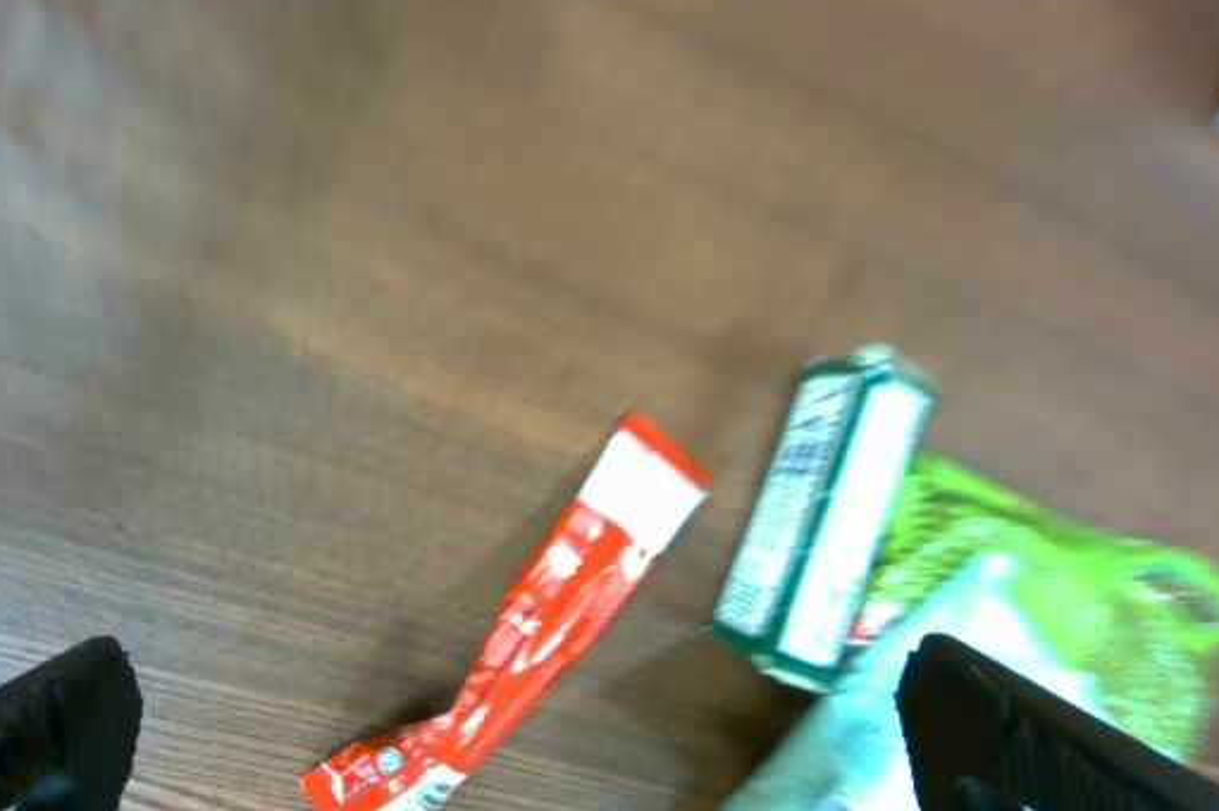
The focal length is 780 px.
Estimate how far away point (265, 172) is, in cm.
22.1
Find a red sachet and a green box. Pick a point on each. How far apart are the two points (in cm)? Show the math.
Red sachet: pixel (375, 788), depth ~ 21.5 cm
Green box: pixel (795, 585), depth ~ 22.0 cm
Gap in the image plane ~ 13.1 cm
Depth gap = 22.0 - 21.5 = 0.5 cm
Total distance = sqrt(gap in the image plane**2 + depth gap**2) = sqrt(13.1**2 + 0.5**2) = 13.1 cm
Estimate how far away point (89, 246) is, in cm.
21.0
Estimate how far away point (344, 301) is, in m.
0.225
